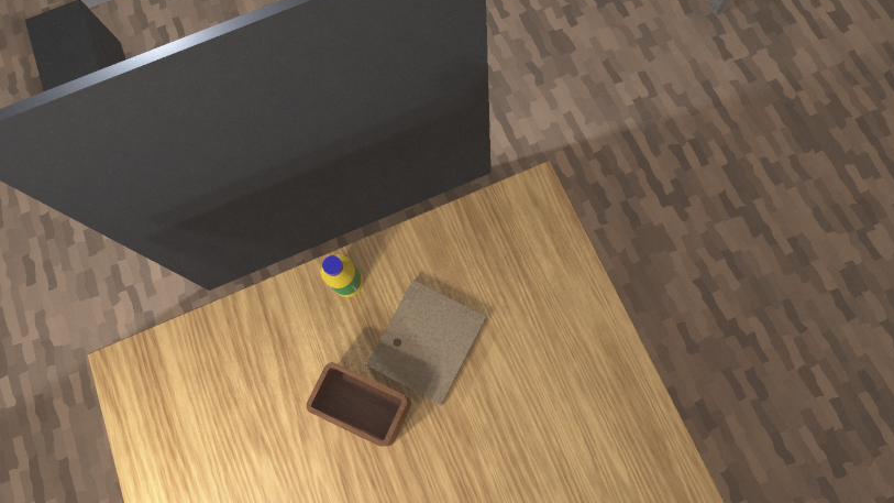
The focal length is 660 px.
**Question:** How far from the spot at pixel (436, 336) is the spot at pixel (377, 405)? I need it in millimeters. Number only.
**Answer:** 143

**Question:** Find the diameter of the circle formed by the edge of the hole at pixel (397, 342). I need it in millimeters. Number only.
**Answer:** 14

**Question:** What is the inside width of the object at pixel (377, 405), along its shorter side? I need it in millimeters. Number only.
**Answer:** 67

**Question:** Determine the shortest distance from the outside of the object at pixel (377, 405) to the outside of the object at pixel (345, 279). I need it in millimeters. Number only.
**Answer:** 115

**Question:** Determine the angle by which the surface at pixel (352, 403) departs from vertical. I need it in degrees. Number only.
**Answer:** 90

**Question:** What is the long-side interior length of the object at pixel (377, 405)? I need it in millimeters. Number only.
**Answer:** 126

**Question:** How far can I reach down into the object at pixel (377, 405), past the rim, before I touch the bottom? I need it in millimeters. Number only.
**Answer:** 48

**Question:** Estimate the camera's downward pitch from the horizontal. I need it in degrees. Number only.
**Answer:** 73

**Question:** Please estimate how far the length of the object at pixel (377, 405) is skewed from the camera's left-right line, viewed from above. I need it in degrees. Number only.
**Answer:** 25

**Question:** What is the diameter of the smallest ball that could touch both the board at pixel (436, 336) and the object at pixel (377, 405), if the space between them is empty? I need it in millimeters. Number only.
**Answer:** 12

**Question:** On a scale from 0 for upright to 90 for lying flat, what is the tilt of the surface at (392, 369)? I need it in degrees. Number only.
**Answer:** 90

